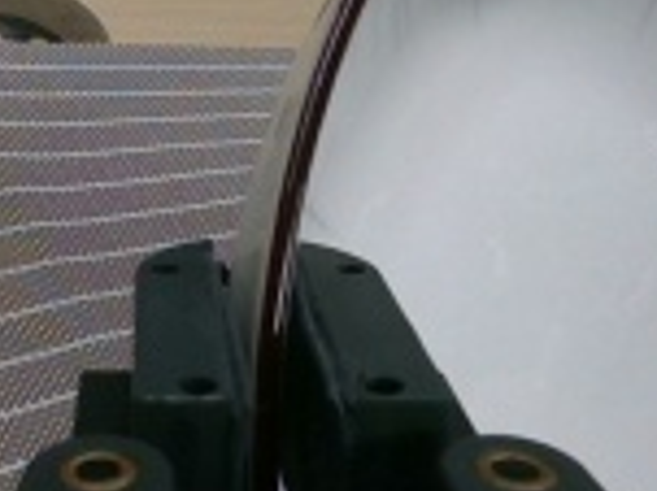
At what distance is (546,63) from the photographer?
18.1cm

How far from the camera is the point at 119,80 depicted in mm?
330

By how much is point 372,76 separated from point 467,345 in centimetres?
5.8

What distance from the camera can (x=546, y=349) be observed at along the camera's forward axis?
0.192 meters

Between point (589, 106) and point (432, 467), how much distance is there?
13.1 centimetres

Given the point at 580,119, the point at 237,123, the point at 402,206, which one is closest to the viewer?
the point at 402,206

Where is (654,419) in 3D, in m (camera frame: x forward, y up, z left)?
(0.209, -0.036, -0.067)

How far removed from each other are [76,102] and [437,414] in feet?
0.832

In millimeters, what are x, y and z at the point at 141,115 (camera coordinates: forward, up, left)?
(325, 46, 65)

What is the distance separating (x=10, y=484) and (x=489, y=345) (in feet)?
0.362

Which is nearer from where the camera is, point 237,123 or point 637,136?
point 637,136

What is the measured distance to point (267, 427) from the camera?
87mm

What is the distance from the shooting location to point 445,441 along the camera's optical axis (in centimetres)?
7.9

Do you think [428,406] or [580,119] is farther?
[580,119]

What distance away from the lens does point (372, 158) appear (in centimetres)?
15.4

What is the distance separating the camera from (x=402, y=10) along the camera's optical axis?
147mm

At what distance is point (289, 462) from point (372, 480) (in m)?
0.014

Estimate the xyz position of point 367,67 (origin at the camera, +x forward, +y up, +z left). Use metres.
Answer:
(0.145, 0.027, -0.005)

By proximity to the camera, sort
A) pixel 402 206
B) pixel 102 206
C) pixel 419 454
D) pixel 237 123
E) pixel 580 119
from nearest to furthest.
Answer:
pixel 419 454, pixel 402 206, pixel 580 119, pixel 102 206, pixel 237 123

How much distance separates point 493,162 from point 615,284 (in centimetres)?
4.3

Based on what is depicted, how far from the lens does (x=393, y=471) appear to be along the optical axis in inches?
3.06

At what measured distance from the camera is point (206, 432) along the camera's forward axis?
77 millimetres

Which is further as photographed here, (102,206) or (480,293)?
(102,206)
